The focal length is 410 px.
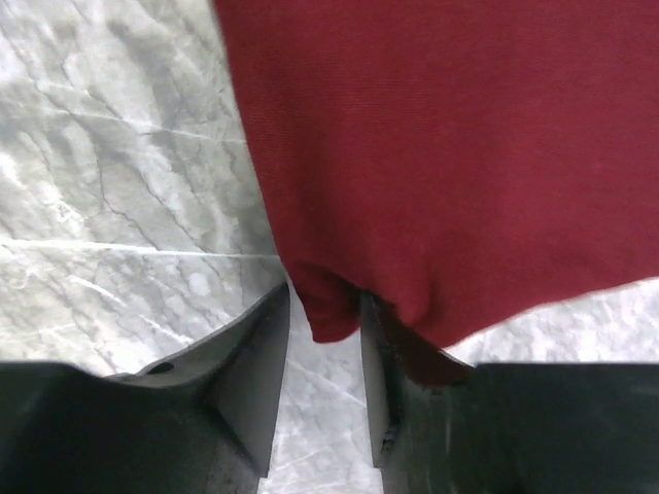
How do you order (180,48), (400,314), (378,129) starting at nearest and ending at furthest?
(180,48) < (378,129) < (400,314)

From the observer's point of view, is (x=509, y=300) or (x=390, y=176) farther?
(x=509, y=300)

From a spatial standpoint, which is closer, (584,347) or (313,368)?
(313,368)

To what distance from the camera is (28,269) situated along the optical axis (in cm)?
12.6

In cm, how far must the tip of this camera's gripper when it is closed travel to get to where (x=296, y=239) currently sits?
2.4

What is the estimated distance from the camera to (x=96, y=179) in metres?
0.117

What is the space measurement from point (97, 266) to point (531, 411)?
0.136 meters

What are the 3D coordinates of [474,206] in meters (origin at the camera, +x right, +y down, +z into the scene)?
(0.050, -0.014, 0.148)

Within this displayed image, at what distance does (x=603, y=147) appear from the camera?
0.148 m

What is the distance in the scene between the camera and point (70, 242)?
0.124m

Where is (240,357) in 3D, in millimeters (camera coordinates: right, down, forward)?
(-20, 24, 84)

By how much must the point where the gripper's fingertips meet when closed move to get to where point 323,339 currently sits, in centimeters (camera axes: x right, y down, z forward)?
(0.0, 2.0, 1.4)

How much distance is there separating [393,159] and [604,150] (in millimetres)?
82

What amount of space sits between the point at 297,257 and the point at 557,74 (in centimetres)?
10.6

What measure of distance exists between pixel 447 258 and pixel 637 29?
0.095m

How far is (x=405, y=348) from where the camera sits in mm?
89

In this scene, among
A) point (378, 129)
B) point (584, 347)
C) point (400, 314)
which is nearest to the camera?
point (378, 129)

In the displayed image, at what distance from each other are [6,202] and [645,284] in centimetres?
26.0

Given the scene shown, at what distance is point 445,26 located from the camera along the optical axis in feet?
0.378

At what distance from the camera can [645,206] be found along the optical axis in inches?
6.36

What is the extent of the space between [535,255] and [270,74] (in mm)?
123

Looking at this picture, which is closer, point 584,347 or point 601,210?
point 601,210

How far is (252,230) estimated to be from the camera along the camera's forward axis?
0.136 meters

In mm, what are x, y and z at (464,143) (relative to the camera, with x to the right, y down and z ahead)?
(43, -34, 135)

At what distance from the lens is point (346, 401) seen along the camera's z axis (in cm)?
19.1

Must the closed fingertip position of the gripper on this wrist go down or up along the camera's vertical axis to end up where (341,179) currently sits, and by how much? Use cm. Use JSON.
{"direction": "up", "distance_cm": 4.0}

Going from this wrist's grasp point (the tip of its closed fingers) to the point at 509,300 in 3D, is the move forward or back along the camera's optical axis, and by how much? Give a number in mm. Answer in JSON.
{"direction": "forward", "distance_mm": 20}
